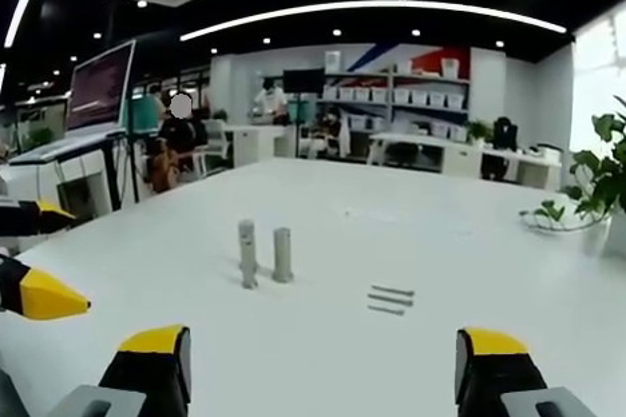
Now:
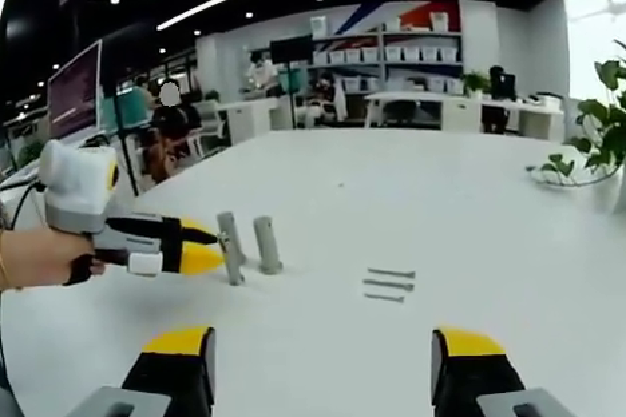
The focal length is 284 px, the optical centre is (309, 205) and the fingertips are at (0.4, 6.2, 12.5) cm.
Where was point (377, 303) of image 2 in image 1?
[379, 315]
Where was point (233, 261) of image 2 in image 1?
[249, 266]
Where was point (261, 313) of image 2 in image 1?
[272, 314]
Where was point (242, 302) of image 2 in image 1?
[254, 304]
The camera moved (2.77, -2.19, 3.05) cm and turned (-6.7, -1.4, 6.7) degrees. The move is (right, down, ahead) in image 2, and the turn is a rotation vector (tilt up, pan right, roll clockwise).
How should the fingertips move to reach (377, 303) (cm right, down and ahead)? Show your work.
Same point in image 1: (379, 315)
Lens distortion: small
With the camera's turn undone = (379, 315) rotated by (6.7, 1.4, -6.7) degrees = (394, 270)
Parallax in y = 270 - 303 = -33 px
Pixels from centre = 270 - 205 = 65 px
Depth = (focal length × move down - pixels from centre × move ahead) / parallax = (284 × (-2.19) - 65 × 3.05) / (-33) = (-621.96 - 198.25) / (-33) = -820.21 / (-33) = 24.9 cm
Right of the camera ≈ 6.3 cm
Down from the camera ≈ 9.1 cm
From the fingertips = (right, down, depth) - fingertips = (6.3, 9.1, 24.9) - (0.4, 6.2, 12.5) = (5.9, 2.9, 12.4) cm
If I closed now, would that point be between the fingertips? no
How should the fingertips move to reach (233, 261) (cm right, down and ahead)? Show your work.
Same point in image 1: (249, 266)
Lens distortion: small
With the camera's turn undone = (249, 266) rotated by (6.7, 1.4, -6.7) degrees = (263, 238)
Parallax in x = 263 - 233 = 30 px
Pixels from centre = 263 - 309 = -46 px
Depth = (focal length × move right - pixels from centre × move ahead) / parallax = (284 × 2.77 - (-46) × 3.05) / 30 = (786.68 - (-140.3)) / 30 = 926.98 / 30 = 30.9 cm
Right of the camera ≈ -8.6 cm
Down from the camera ≈ 6.3 cm
From the fingertips = (right, down, depth) - fingertips = (-8.6, 6.3, 30.9) - (0.4, 6.2, 12.5) = (-9.0, 0.1, 18.4) cm
If I closed now, would that point be between the fingertips? no
